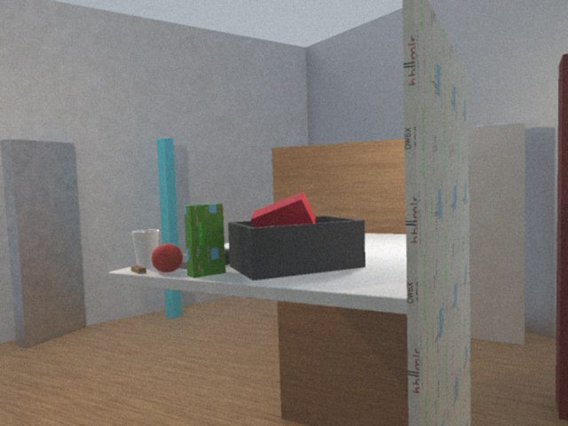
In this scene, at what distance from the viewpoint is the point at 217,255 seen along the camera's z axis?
1124 millimetres

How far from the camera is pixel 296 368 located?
6.722 ft

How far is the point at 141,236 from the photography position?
121.6 centimetres

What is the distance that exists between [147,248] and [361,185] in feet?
3.09

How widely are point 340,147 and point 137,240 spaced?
0.97 m

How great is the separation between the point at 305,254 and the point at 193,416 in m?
1.46

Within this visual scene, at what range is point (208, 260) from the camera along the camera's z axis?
3.640 ft

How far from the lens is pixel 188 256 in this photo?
43.51 inches

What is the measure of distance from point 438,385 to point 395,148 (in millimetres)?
975

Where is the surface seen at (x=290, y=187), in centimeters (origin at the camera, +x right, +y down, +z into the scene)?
(2.9, -11.1, 199.1)

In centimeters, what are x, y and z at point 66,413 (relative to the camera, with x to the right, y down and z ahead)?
(-106.8, 98.1, 223.1)

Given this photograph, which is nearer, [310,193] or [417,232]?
[417,232]

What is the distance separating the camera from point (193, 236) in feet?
3.56

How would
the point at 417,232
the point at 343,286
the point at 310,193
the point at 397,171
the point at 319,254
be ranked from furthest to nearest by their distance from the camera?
1. the point at 310,193
2. the point at 397,171
3. the point at 319,254
4. the point at 343,286
5. the point at 417,232

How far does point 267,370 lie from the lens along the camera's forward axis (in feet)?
8.70

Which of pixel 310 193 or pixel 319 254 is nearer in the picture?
pixel 319 254

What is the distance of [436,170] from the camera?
3.283 ft

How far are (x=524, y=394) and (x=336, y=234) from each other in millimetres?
1780

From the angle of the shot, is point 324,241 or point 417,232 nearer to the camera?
point 417,232

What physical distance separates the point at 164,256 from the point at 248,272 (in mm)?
231

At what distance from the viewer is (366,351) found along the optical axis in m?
1.89

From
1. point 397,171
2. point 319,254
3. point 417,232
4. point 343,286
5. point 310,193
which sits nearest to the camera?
point 417,232

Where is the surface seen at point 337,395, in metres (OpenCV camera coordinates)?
(0.232, 0.788, 1.967)
